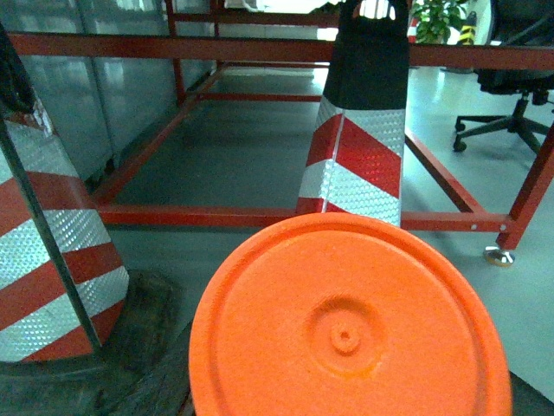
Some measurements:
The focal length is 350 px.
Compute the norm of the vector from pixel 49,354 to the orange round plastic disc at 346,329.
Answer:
Around 27.7 inches
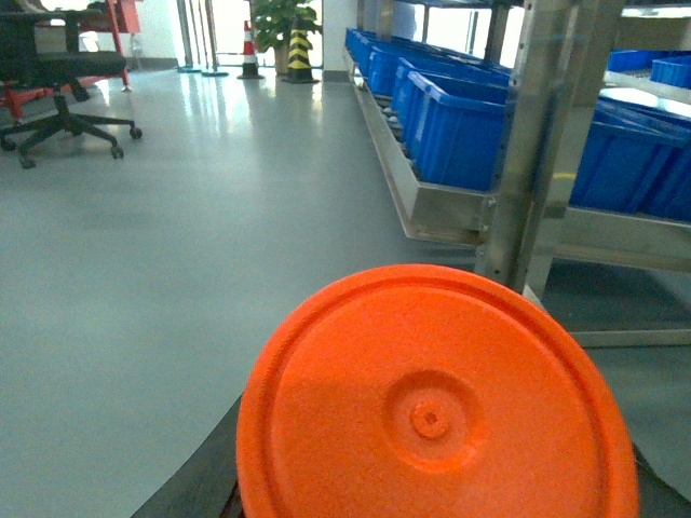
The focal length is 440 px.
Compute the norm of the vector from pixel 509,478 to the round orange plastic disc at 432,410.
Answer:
Around 0.6 inches
